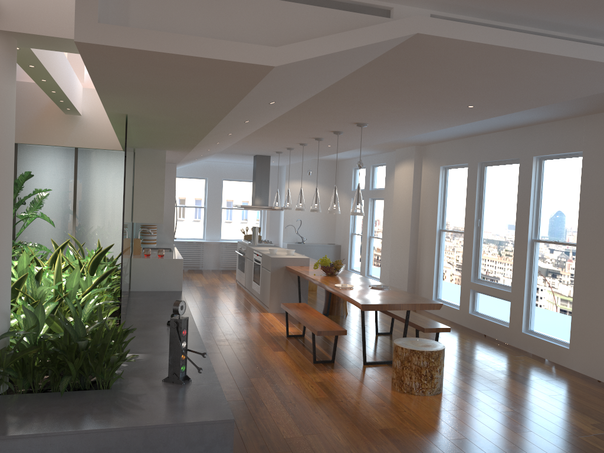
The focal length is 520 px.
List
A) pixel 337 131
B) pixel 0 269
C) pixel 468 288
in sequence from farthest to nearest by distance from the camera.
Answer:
1. pixel 468 288
2. pixel 337 131
3. pixel 0 269

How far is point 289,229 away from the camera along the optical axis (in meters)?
12.3

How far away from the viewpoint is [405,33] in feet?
8.69

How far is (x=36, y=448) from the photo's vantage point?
2.72m

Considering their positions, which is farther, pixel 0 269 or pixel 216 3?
pixel 0 269

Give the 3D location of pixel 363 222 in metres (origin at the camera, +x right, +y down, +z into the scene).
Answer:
(1.29, -0.09, 11.06)

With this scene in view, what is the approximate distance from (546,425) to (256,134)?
4669 mm

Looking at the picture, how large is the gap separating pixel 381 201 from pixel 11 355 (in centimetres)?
817

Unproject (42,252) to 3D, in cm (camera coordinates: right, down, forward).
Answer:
(-359, 36, 724)

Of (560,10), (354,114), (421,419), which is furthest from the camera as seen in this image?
(354,114)

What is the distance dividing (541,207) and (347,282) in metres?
2.48

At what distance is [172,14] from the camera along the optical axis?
8.02 feet

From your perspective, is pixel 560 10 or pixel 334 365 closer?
pixel 560 10

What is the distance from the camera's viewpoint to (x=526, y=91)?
3803mm

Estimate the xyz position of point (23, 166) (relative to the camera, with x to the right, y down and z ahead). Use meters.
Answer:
(-3.78, -0.82, 7.11)

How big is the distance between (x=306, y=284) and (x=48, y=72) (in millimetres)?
4555

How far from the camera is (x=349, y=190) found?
38.9 ft

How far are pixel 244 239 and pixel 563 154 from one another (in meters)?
6.21

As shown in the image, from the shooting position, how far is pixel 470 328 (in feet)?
24.1

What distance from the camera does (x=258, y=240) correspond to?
959 centimetres

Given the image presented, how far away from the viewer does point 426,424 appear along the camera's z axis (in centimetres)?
397

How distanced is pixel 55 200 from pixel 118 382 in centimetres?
454

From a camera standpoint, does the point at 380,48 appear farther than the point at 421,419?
No
